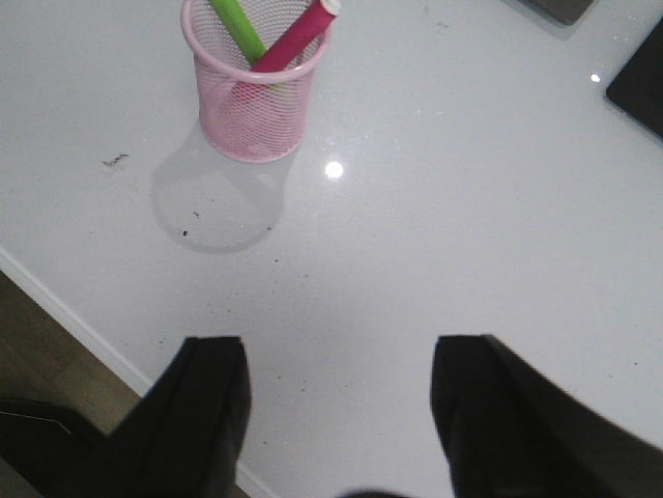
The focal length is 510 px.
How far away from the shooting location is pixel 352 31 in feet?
1.51

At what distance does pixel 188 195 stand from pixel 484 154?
0.24 m

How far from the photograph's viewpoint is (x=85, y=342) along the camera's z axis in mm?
317

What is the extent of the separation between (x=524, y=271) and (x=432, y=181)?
0.10m

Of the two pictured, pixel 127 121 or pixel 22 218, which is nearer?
pixel 22 218

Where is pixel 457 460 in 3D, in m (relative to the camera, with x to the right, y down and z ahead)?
(0.024, 0.041, 0.096)

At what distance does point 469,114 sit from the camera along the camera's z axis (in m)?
0.44

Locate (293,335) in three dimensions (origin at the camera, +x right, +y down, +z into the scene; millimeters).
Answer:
(-23, 65, 338)

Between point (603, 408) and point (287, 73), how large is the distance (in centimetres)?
30.6

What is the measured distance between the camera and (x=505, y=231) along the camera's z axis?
15.73 inches

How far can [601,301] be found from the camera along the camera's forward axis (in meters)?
0.39

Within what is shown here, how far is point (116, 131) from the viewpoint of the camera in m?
0.38

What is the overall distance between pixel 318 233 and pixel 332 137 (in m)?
0.09

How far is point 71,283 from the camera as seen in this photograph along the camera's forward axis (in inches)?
12.94

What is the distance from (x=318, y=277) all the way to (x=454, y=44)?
26.7cm

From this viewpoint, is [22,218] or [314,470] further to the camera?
[22,218]

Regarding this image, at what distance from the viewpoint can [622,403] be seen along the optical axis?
35.7 cm

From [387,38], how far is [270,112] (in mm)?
187

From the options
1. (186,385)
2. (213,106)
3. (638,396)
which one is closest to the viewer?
(186,385)

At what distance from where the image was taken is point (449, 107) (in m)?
0.44

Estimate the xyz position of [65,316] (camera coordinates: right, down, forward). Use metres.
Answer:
(-0.163, 0.050, 0.320)

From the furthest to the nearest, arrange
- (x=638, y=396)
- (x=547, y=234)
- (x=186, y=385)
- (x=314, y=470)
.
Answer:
(x=547, y=234) > (x=638, y=396) > (x=314, y=470) > (x=186, y=385)
